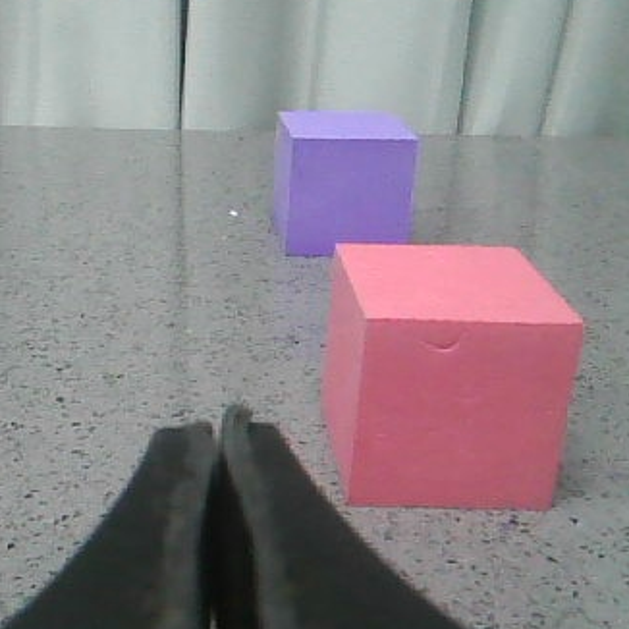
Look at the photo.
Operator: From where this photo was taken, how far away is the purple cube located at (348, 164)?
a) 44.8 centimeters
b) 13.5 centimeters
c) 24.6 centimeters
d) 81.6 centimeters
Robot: a
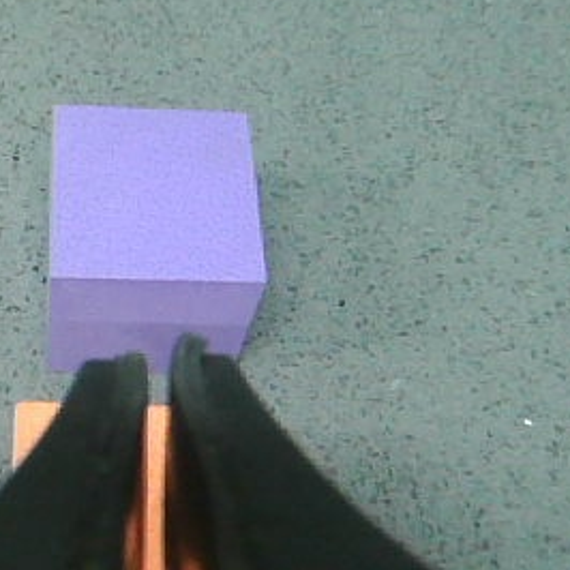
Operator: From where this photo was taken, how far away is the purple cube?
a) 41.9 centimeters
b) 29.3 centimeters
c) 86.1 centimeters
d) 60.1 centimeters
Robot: b
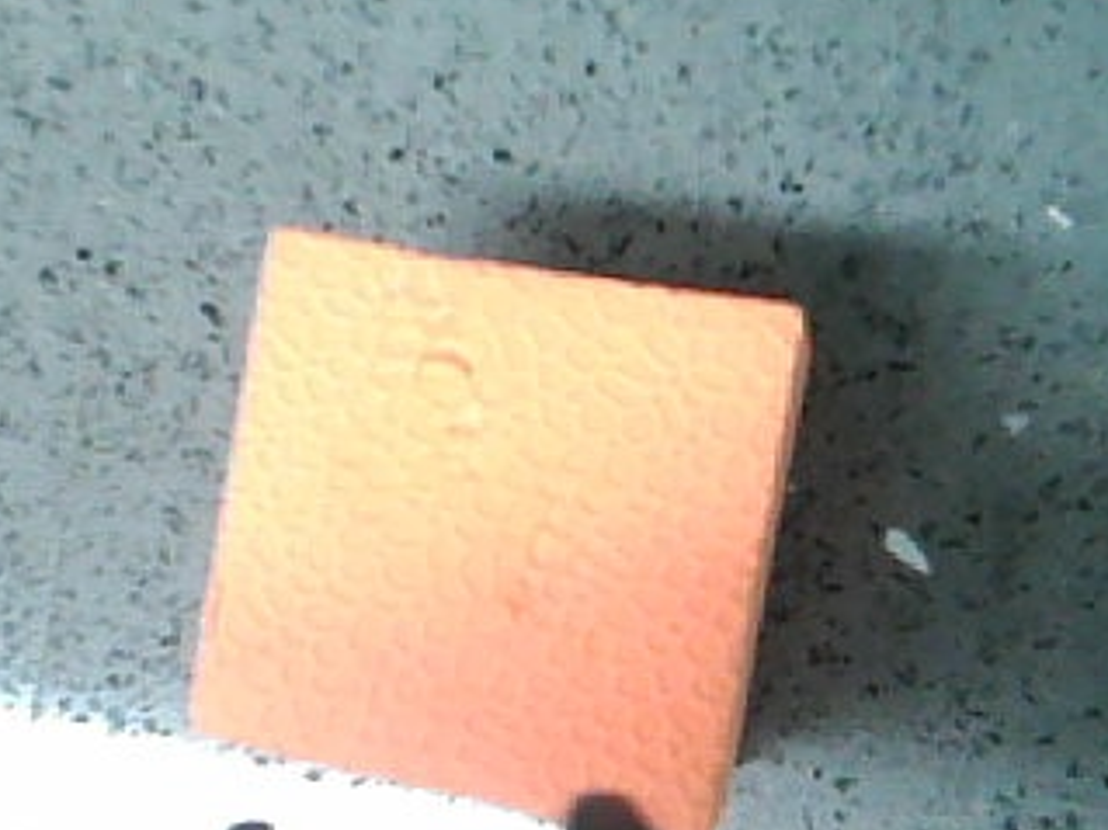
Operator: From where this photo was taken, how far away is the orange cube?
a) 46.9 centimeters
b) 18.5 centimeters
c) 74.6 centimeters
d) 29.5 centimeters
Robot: b
